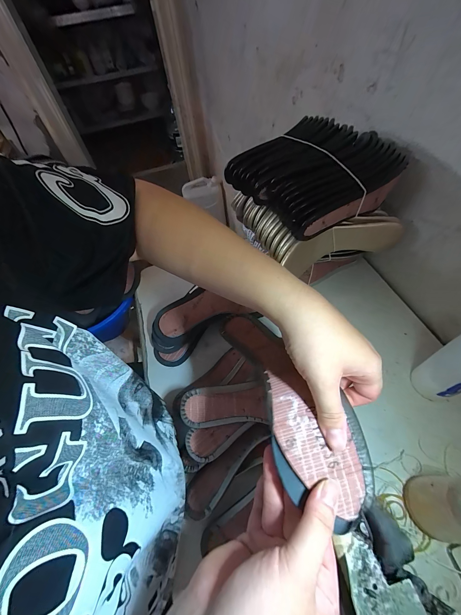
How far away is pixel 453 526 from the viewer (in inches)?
11.19

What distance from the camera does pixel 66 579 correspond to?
0.470 ft

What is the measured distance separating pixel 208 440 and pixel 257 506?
0.433 feet

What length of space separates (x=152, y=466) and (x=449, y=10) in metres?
0.615

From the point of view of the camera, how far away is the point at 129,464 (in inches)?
9.51

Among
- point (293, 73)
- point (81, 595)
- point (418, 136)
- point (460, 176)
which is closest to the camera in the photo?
point (81, 595)

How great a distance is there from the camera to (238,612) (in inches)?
5.39

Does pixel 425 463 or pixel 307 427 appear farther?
pixel 425 463

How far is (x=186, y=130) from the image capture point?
63.26 inches

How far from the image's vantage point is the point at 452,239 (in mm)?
373

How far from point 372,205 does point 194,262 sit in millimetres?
304

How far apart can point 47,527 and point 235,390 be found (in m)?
0.237

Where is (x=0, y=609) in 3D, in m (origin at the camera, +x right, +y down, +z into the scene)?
(-0.107, 0.140, 0.115)

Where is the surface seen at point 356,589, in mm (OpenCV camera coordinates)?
(85, 190, 167)

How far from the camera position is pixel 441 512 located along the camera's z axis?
292mm

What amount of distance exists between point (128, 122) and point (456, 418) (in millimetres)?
2715

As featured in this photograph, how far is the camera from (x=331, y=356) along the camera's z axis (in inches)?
7.41

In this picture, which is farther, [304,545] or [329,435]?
[329,435]

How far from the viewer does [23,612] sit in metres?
0.121

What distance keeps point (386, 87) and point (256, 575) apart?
1.989ft

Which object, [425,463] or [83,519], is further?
[425,463]

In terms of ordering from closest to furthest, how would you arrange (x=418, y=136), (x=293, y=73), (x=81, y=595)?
(x=81, y=595)
(x=418, y=136)
(x=293, y=73)

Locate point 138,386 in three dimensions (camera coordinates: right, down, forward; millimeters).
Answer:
(-112, 96, 302)
